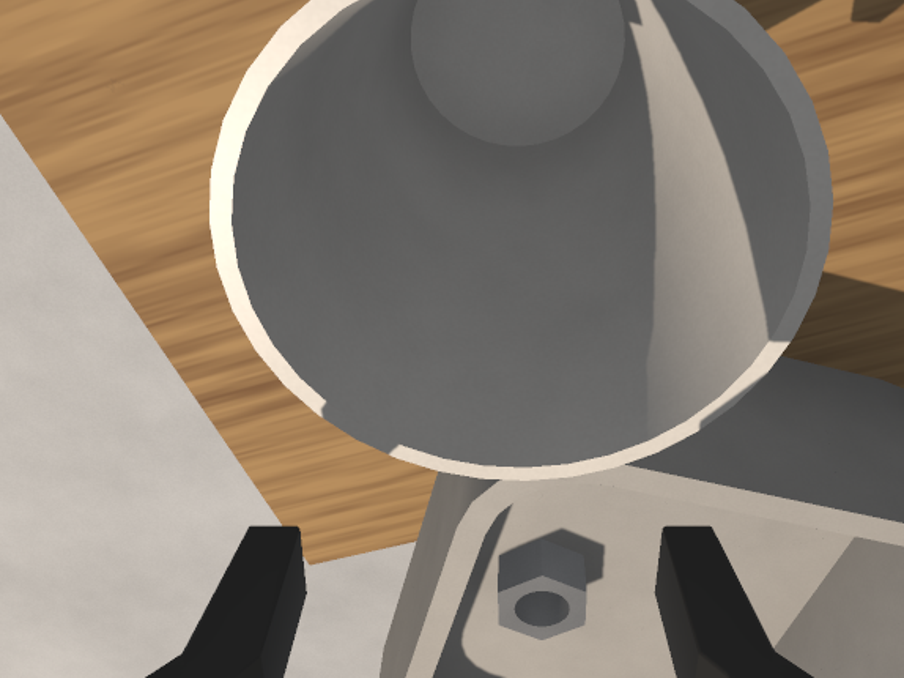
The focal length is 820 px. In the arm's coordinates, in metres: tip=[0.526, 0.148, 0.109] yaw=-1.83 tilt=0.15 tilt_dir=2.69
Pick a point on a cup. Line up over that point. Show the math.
Cup: at (520, 202)
Where the gripper would land: (485, 476)
Offset right in the picture ≈ 0.006 m
Offset up in the picture ≈ 0.012 m
Picture right, in the arm's axes = (cos(yaw), sin(yaw)) = (cos(-1.83), sin(-1.83)) = (-0.256, -0.967)
Picture up, in the arm's axes = (-sin(yaw), cos(yaw)) = (0.967, -0.256)
Move = offset right × picture right + offset up × picture up = 0.006 × (-0.256, -0.967) + 0.012 × (0.967, -0.256) = (0.010, -0.009) m
Target = tip + move = (0.526, 0.148) + (0.010, -0.009) = (0.536, 0.139) m
Distance to move = √(0.010² + (-0.009)²) = 0.013 m
Already lined up (within 0.02 m)? 0.013 < 0.02, so yes
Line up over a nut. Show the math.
Nut: at (540, 574)
Where the gripper would land: (485, 476)
Offset right in the picture ≈ 0.017 m
Offset up in the picture ≈ -0.139 m
Picture right, in the arm's axes = (cos(yaw), sin(yaw)) = (cos(-1.83), sin(-1.83)) = (-0.256, -0.967)
Picture up, in the arm's axes = (-sin(yaw), cos(yaw)) = (0.967, -0.256)
Move = offset right × picture right + offset up × picture up = 0.017 × (-0.256, -0.967) + (-0.139) × (0.967, -0.256) = (-0.139, 0.019) m
Target = tip + move = (0.526, 0.148) + (-0.139, 0.019) = (0.387, 0.167) m
Distance to move = √((-0.139)² + 0.019²) = 0.140 m
Already lined up (within 0.02 m)? 0.140 ≥ 0.02, so no
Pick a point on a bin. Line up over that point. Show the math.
Bin: at (791, 574)
Where the gripper would land: (485, 476)
Offset right in the picture ≈ 0.114 m
Offset up in the picture ≈ -0.157 m
Picture right, in the arm's axes = (cos(yaw), sin(yaw)) = (cos(-1.83), sin(-1.83)) = (-0.256, -0.967)
Picture up, in the arm's axes = (-sin(yaw), cos(yaw)) = (0.967, -0.256)
Move = offset right × picture right + offset up × picture up = 0.114 × (-0.256, -0.967) + (-0.157) × (0.967, -0.256) = (-0.181, -0.070) m
Target = tip + move = (0.526, 0.148) + (-0.181, -0.070) = (0.345, 0.078) m
Distance to move = √((-0.181)² + (-0.070)²) = 0.194 m
Already lined up (within 0.02 m)? 0.194 ≥ 0.02, so no
